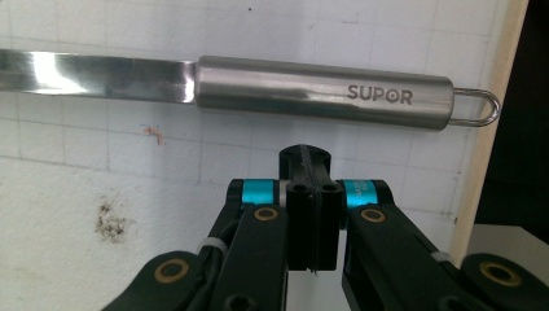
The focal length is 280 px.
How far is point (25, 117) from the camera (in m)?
0.141
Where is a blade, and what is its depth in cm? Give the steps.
Pixel: (40, 73)
Edge pixels: (95, 96), (98, 57)
Apparent size = √((98 − 95)² + (96 − 57)²) = 39 px
Actual size ≈ 1.6 cm
Depth = focal length × actual size ÷ apparent size = 280 × 1.6 ÷ 39 = 11.5 cm
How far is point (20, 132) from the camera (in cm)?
14.3
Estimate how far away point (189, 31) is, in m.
0.125
